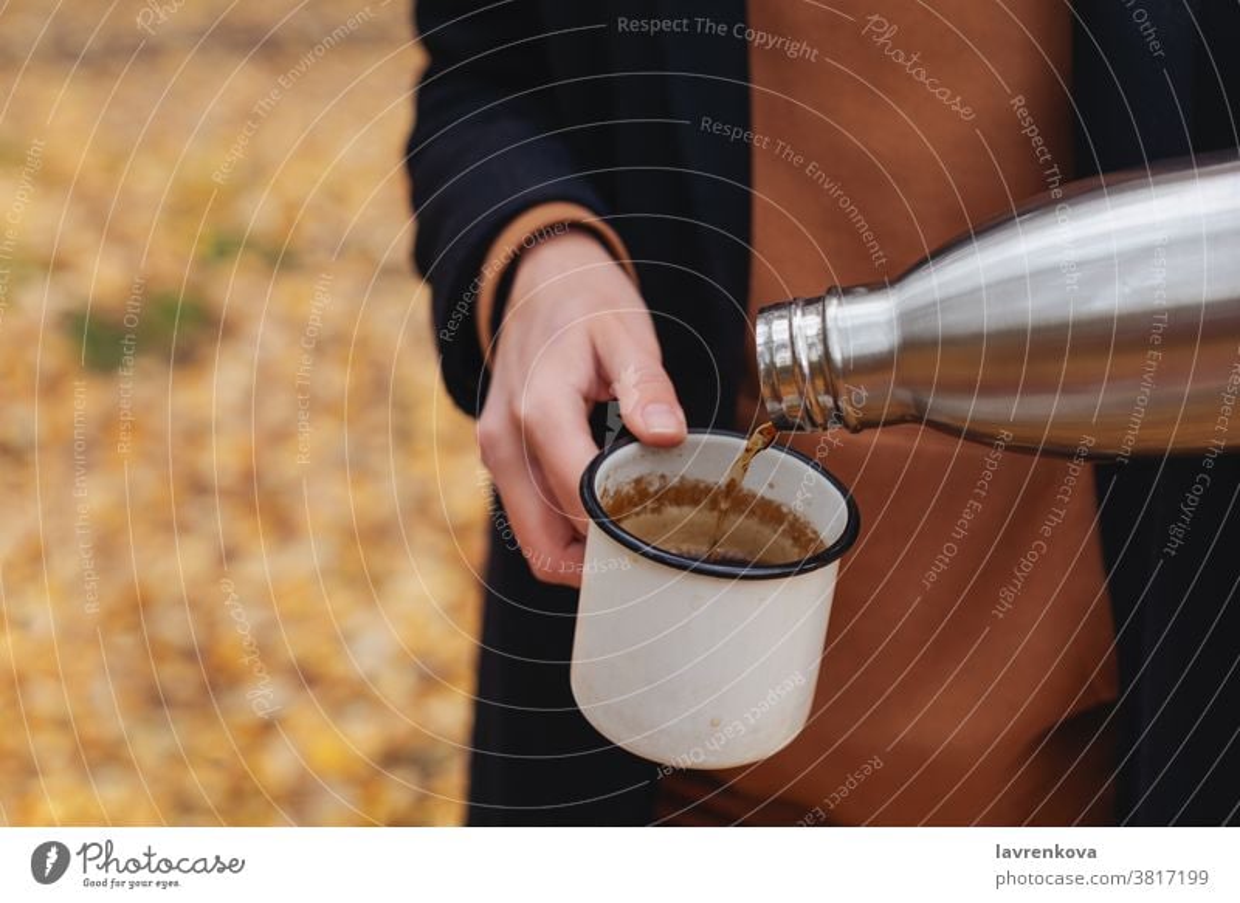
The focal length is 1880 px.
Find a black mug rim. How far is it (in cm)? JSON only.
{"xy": [710, 564], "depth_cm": 54.5}
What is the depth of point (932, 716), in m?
0.687
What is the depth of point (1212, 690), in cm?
63.1
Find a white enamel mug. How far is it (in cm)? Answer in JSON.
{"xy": [702, 614], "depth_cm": 55.5}
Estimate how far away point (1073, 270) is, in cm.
51.3
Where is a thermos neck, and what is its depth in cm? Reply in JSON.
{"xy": [830, 360], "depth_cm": 54.0}
